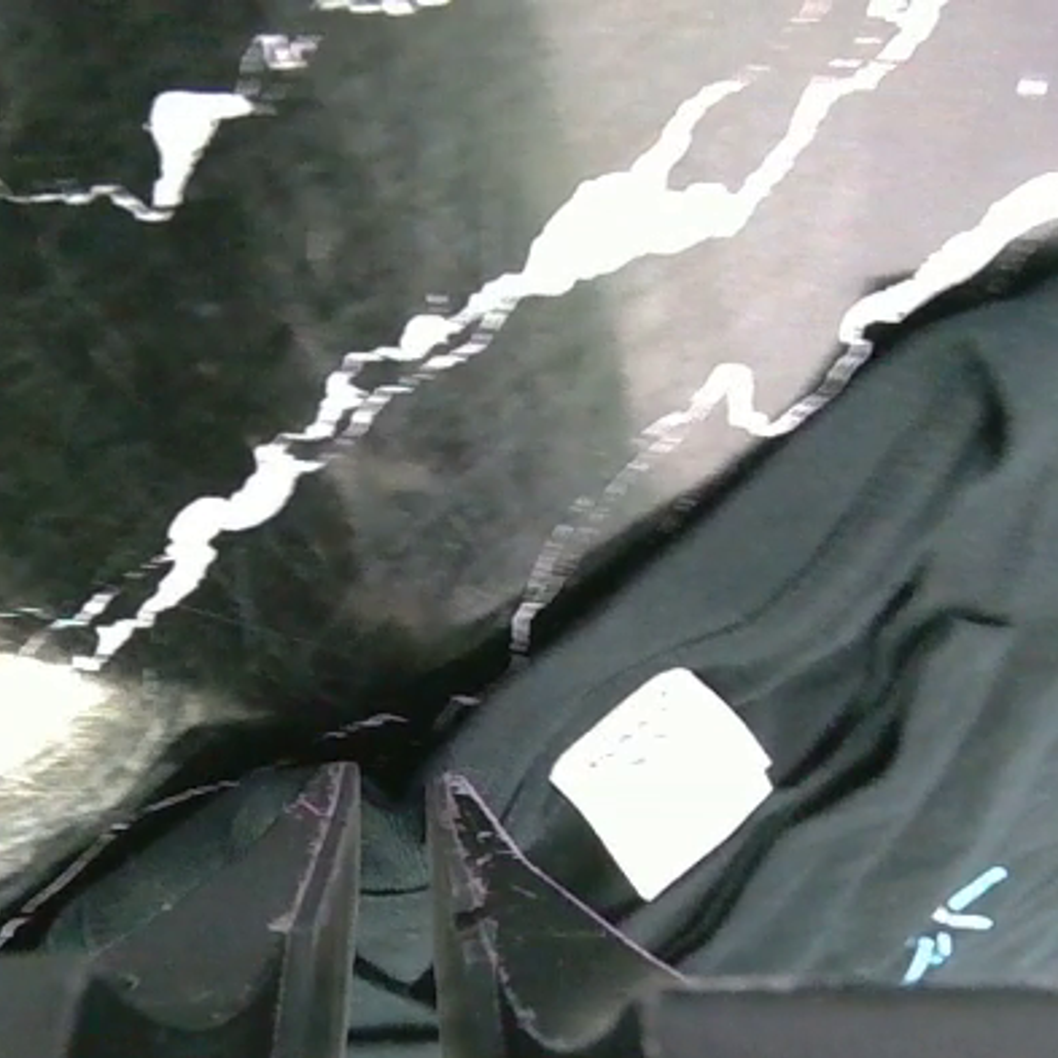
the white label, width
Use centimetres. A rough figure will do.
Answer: 3
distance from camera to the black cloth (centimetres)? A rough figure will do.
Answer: 20
